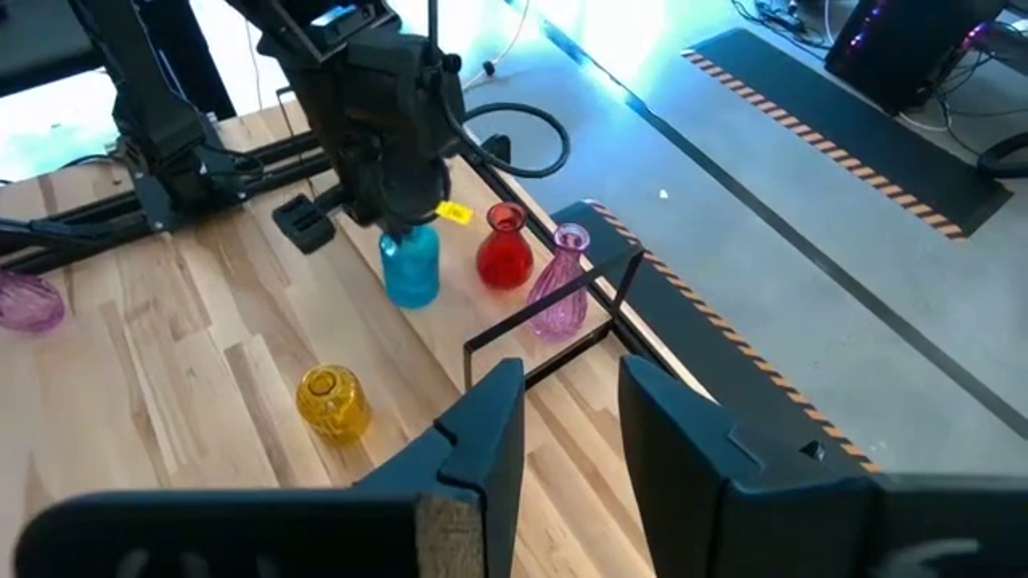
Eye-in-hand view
[request] To slide the yellow vase at pixel (333, 408) away from the centre of the photo, which side of it should you push on, left or right?
[reply] right
[request] A hand reaching in from which edge of the photo is more likely to knock the yellow vase at pixel (333, 408), right or left?
[reply] left
